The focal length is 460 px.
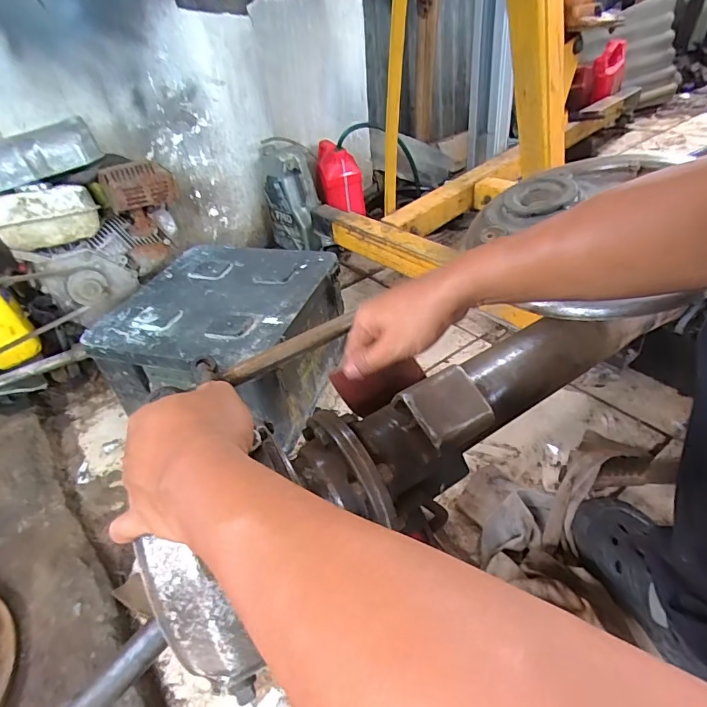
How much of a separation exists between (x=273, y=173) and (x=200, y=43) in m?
0.328

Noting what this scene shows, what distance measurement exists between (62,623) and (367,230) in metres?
0.932

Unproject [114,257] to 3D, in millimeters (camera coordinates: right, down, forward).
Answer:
(-512, -205, 981)

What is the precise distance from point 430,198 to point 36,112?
902 mm

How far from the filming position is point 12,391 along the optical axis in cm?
93.0

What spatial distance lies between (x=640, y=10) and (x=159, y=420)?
2023mm

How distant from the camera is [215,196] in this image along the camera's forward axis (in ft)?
4.241

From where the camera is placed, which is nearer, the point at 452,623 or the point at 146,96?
the point at 452,623

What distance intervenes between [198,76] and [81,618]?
3.744 feet

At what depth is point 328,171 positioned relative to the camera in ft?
4.278

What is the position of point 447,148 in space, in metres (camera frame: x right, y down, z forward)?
(0.352, -0.767, 1.709)

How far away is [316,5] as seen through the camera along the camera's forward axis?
1.184m

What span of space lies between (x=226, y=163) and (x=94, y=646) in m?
1.130

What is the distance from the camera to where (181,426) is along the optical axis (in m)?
0.254

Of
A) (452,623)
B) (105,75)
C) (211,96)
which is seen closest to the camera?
(452,623)

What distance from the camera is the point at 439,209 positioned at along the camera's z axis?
3.962 ft

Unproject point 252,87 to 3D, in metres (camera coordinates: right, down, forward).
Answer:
(-0.265, -0.698, 1.202)

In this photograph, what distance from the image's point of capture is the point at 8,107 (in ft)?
3.030

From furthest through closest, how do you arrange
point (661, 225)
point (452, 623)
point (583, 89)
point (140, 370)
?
1. point (583, 89)
2. point (140, 370)
3. point (661, 225)
4. point (452, 623)

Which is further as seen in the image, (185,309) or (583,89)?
(583,89)

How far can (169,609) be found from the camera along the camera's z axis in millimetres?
286

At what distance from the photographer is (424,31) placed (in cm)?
148.5

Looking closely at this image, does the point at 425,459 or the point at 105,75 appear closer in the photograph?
the point at 425,459
